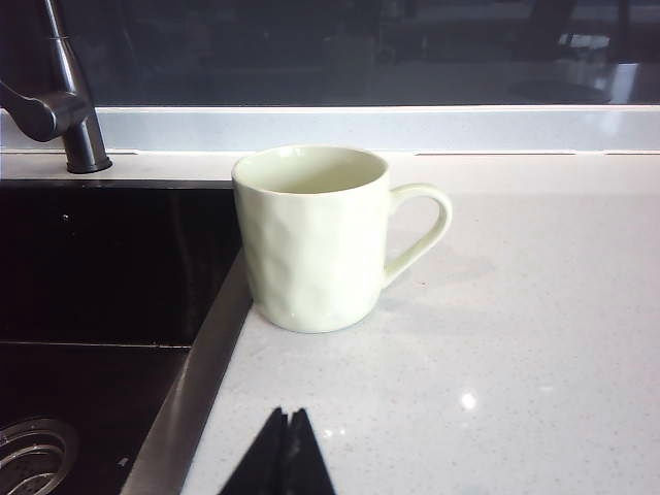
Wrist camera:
Query: depth of the surface at x=639, y=184
Tell me briefly.
Result: Estimated at 49.2 cm.
Query: The surface at x=632, y=224 or the surface at x=466, y=150: which one is nearer the camera? Answer in a sentence.
Result: The surface at x=632, y=224 is the nearer one.
Query: Give me the depth of the surface at x=24, y=391. Tell me briefly.
Result: Estimated at 25.3 cm.
Query: Could you estimate how far the surface at x=353, y=168 is from the camera? Tell me briefly.
Result: Close to 29.1 cm.
